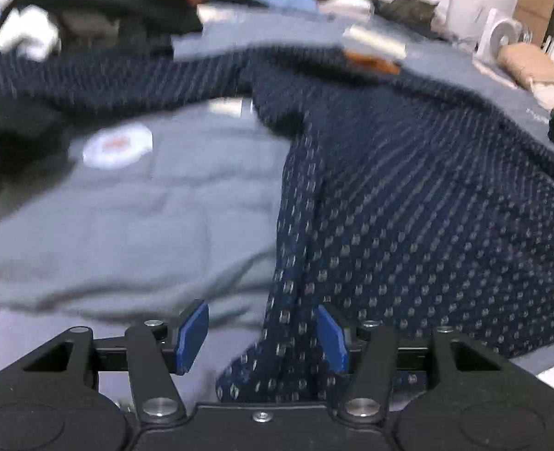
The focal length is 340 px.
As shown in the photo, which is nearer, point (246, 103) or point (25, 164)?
point (25, 164)

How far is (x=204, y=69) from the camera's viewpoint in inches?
15.26

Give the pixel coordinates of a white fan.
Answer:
(502, 38)

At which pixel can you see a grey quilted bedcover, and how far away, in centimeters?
(115, 234), 21.8 centimeters

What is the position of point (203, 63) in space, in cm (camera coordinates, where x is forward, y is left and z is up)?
(39.3, 9.0, 20.3)

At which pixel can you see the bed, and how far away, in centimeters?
[222, 37], 61.4 centimeters

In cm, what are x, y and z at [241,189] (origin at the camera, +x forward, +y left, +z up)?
(27.4, 2.8, 2.8)

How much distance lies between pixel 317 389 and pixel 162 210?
0.161m

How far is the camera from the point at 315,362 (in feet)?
0.585

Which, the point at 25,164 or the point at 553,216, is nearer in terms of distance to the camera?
the point at 25,164

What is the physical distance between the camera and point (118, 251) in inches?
8.26

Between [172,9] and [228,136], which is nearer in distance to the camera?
[228,136]

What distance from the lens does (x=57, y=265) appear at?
194mm

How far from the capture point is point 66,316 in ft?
0.607

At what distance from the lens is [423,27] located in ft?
4.136

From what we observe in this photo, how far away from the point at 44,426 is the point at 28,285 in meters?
0.183

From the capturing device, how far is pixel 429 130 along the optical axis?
0.392 metres

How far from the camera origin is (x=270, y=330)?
18.3 centimetres

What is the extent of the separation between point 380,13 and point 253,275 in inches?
64.20

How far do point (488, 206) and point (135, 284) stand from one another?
316 mm
